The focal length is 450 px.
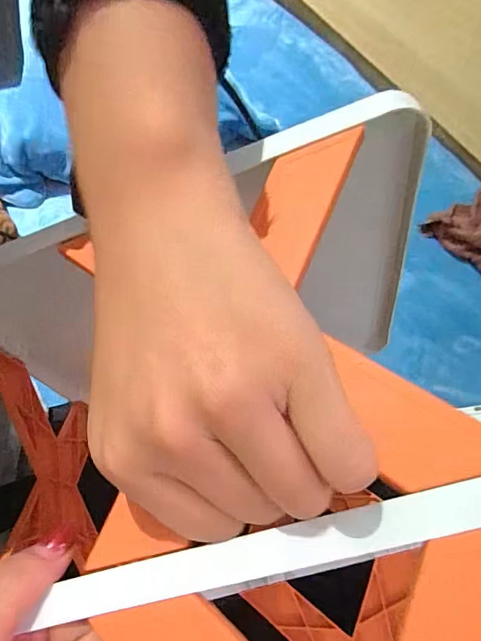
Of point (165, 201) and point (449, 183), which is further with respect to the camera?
point (449, 183)

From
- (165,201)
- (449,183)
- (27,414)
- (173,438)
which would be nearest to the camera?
(173,438)

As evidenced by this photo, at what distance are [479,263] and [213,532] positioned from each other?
24.70 inches

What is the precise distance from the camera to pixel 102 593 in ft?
0.430

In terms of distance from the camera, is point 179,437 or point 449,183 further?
point 449,183

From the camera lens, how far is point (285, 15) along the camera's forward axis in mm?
978

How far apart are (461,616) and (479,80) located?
81.1 cm

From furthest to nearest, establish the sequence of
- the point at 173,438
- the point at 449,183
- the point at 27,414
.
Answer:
the point at 449,183 > the point at 27,414 > the point at 173,438

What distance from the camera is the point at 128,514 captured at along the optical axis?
0.142m

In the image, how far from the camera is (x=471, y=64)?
761 mm

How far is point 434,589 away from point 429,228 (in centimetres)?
63.8

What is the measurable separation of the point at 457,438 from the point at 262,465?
62mm

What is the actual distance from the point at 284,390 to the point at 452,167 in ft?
2.494

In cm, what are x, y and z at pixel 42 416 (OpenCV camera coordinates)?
(-14.1, 7.1, 29.4)

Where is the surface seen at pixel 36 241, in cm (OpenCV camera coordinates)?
(-10.2, -3.5, 22.0)

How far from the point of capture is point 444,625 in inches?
4.42

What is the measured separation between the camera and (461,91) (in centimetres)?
77.8

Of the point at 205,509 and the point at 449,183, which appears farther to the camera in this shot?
the point at 449,183

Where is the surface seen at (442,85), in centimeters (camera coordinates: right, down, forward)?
(29.9, -34.2, 79.9)

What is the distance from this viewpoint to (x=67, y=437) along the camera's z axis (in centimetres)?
31.6

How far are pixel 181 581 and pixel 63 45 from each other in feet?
0.553

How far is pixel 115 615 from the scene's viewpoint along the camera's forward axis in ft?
0.414

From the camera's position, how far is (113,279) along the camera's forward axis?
13.3 cm
